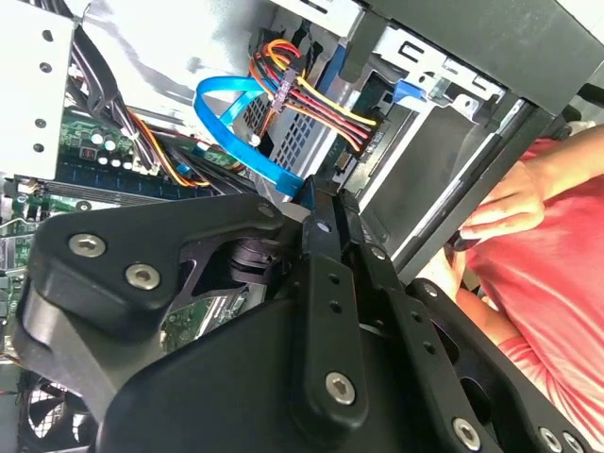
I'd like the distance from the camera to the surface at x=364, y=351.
around 0.084 metres

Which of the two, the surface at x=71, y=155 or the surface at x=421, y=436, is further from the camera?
the surface at x=71, y=155

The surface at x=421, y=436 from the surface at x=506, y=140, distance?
around 0.182 metres

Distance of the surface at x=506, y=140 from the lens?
around 0.200 metres

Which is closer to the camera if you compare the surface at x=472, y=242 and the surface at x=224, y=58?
the surface at x=224, y=58

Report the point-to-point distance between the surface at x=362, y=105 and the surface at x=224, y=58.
around 0.156 metres

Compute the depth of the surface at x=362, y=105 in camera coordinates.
around 0.185 metres

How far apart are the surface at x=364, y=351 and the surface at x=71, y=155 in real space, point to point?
around 0.286 metres

